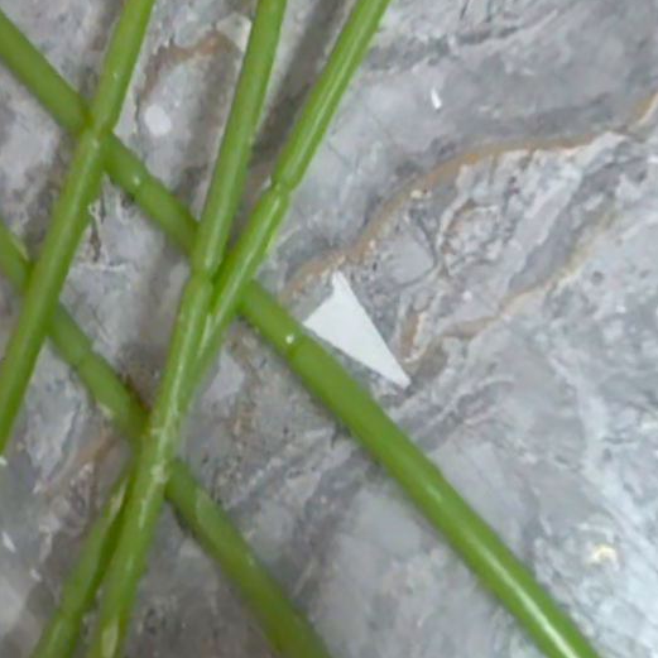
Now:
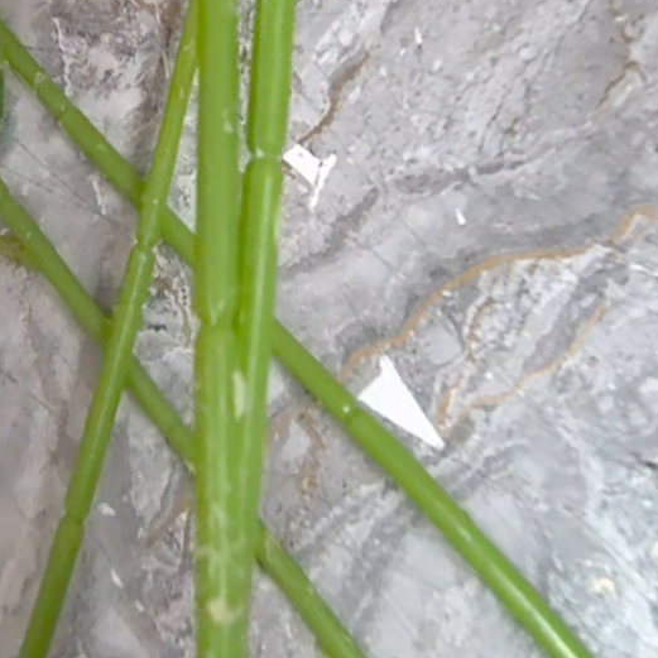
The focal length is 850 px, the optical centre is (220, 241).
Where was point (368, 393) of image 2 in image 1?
[316, 318]
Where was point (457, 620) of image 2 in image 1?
[421, 595]
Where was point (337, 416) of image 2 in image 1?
[278, 346]
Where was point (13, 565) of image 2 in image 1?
out of view
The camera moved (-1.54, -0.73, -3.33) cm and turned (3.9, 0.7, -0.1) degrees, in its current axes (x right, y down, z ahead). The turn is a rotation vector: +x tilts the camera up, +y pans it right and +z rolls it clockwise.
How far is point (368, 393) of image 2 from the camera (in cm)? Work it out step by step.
Same point in image 1: (316, 318)
Lens distortion: small, but non-square pixels can throw off triangulation
Depth by eye ≈ 16.7 cm
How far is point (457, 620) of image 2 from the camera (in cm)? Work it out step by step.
Same point in image 1: (421, 595)
Lens distortion: small, but non-square pixels can throw off triangulation
Depth by eye ≈ 15.8 cm
